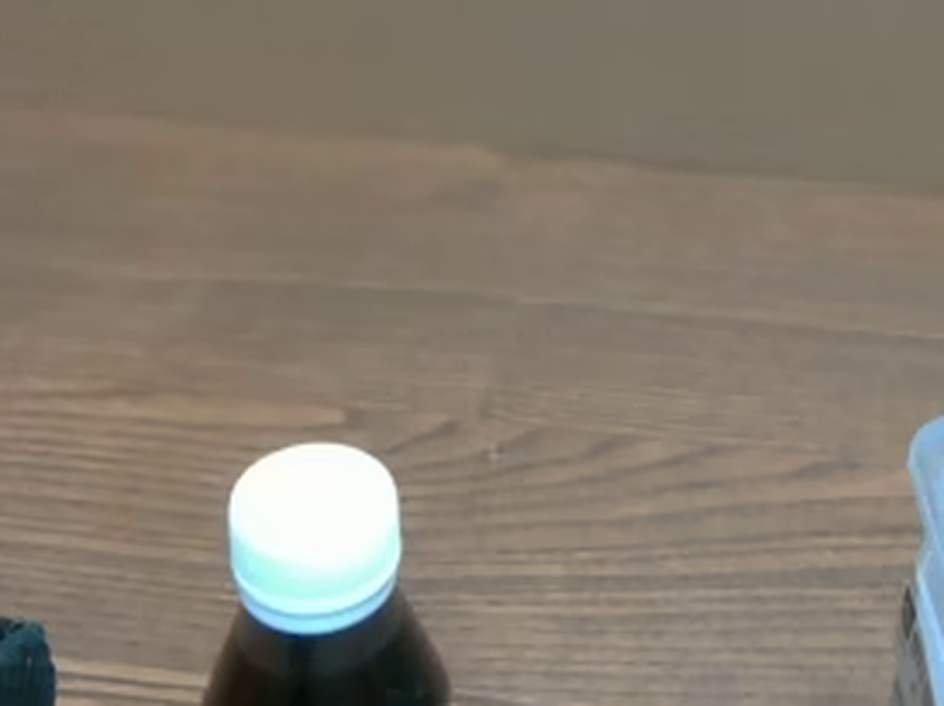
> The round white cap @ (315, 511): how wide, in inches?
About 1.1 inches
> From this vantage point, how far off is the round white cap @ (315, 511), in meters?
About 0.195 meters
